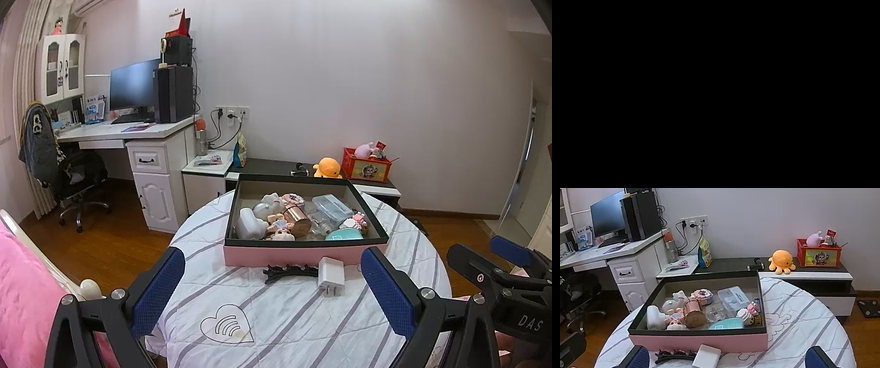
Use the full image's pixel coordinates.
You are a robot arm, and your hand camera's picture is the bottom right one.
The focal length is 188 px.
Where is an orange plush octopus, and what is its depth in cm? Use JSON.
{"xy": [782, 260], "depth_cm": 123.2}
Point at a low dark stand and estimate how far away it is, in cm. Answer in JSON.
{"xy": [808, 272], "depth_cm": 122.8}
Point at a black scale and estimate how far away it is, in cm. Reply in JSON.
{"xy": [871, 309], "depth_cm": 133.0}
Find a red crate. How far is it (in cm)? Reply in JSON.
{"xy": [818, 253], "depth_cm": 122.7}
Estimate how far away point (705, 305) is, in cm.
48.1
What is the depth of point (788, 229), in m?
1.39
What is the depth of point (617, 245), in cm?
135.2
